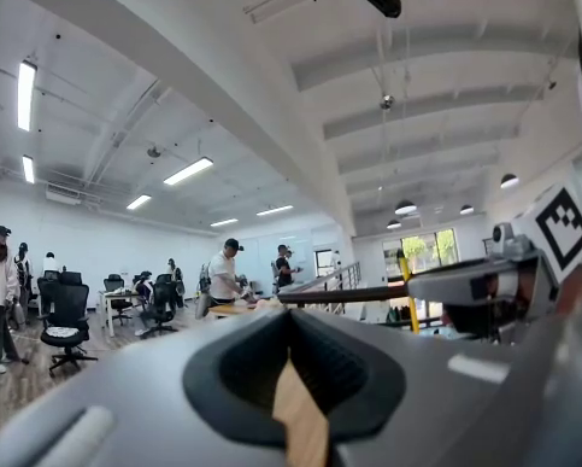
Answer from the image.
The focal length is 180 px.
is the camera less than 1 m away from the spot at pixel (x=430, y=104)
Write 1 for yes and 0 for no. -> 0
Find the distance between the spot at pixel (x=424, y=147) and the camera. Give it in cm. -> About 375 cm.
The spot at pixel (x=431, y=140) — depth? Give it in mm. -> About 3668 mm.
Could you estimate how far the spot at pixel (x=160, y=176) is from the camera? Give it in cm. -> About 403 cm.
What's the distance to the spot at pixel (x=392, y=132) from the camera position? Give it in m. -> About 3.41 m.
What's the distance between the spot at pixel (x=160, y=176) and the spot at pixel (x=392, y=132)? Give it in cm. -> About 581 cm.
